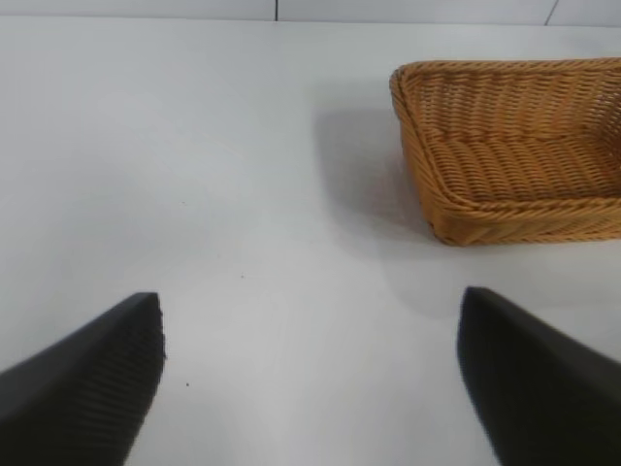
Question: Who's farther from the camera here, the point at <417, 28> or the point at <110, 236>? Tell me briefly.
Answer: Farther: the point at <417, 28>

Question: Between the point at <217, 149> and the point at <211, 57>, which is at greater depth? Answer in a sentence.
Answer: The point at <211, 57> sits farther back.

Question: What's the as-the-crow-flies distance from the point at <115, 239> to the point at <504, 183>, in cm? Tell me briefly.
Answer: Just about 35.7 centimetres.

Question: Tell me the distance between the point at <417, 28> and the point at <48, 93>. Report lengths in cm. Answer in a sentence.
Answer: They're about 46.5 centimetres apart.

